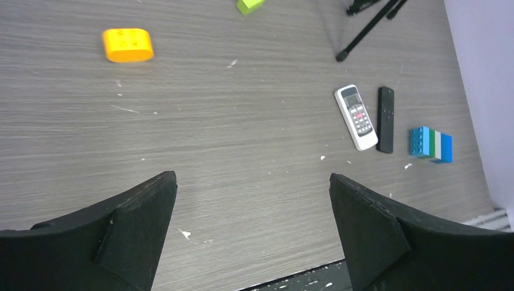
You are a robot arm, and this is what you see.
> how much distance between gripper fingers and the remote seen at (352, 107)
Use a full sentence.
The straight-line distance between the gripper tips and the remote seen at (352, 107) is 17.4 inches.
